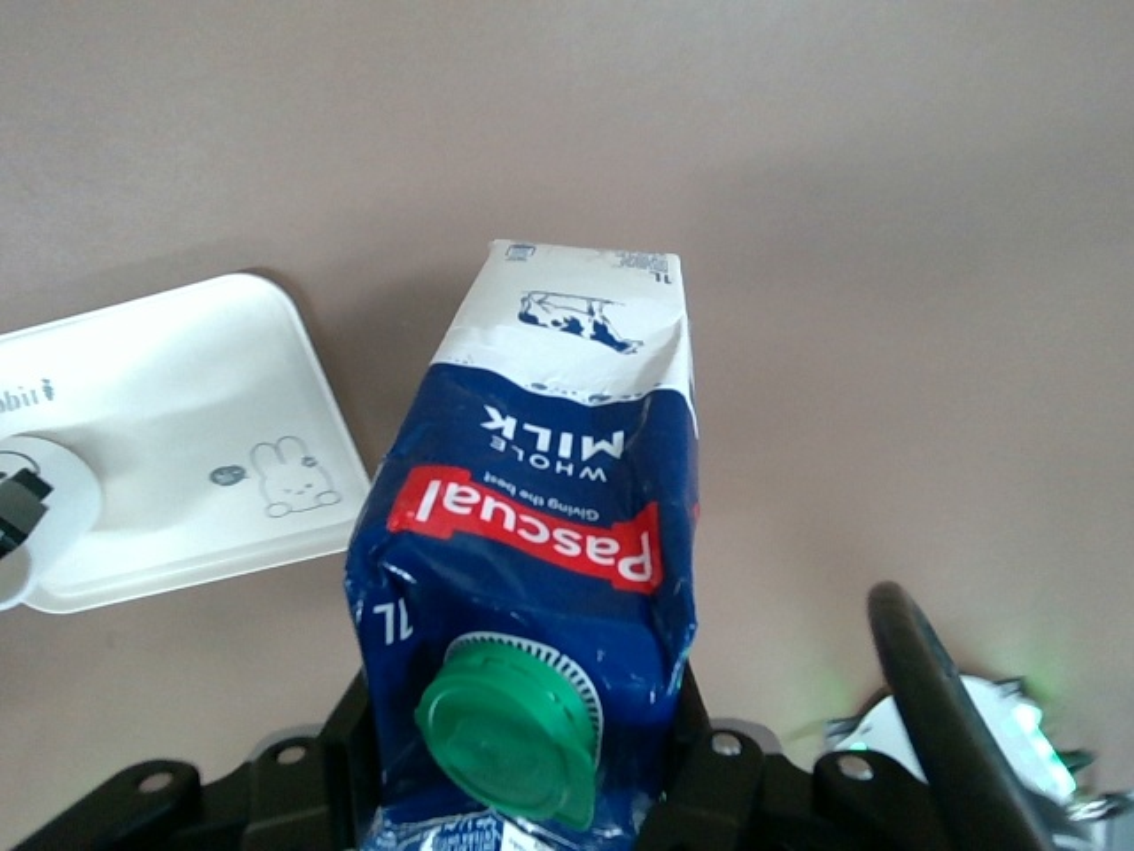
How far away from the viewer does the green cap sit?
The green cap appears at a camera distance of 107 millimetres.
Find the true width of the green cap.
The green cap has a width of 30 millimetres.
